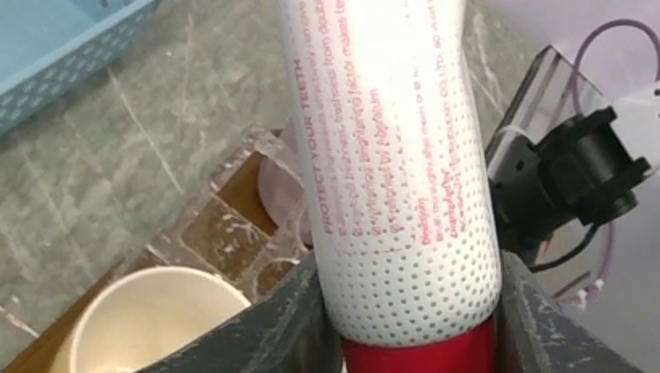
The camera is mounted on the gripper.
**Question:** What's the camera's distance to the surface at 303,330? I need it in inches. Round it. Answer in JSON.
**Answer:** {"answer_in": 4}

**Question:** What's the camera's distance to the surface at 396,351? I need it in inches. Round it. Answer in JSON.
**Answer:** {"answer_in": 5}

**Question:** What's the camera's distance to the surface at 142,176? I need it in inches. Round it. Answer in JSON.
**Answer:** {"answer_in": 19}

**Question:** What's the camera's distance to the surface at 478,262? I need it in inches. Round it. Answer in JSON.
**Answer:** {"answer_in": 5}

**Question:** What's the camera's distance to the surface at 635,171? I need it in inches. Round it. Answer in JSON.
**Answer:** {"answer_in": 20}

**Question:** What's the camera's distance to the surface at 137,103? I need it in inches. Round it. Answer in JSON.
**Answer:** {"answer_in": 20}

